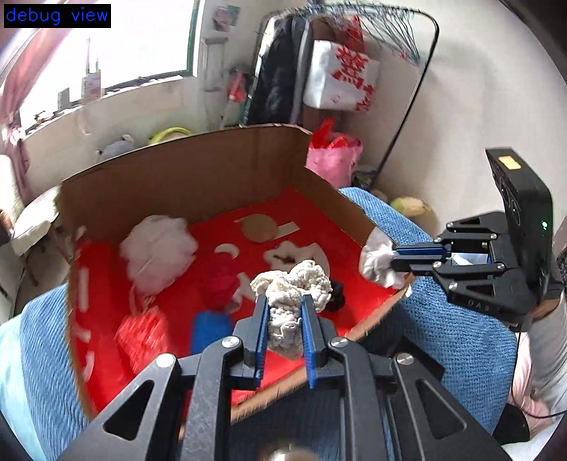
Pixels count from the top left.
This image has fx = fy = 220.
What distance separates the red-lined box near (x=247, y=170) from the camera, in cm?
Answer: approximately 30.9 cm
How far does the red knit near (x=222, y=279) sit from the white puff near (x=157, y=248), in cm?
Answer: approximately 8.0 cm
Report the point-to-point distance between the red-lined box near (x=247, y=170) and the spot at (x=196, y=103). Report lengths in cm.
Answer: approximately 147.6 cm
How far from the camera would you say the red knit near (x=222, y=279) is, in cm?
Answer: approximately 21.6 cm
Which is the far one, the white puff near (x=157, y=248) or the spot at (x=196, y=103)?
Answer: the spot at (x=196, y=103)
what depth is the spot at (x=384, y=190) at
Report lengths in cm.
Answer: approximately 103.4 cm
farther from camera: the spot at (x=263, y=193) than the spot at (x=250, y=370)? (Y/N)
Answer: Y
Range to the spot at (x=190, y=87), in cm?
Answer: approximately 116.0 cm
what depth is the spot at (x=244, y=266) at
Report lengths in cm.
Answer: approximately 27.4 cm
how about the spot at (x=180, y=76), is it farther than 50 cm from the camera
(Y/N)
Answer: Y
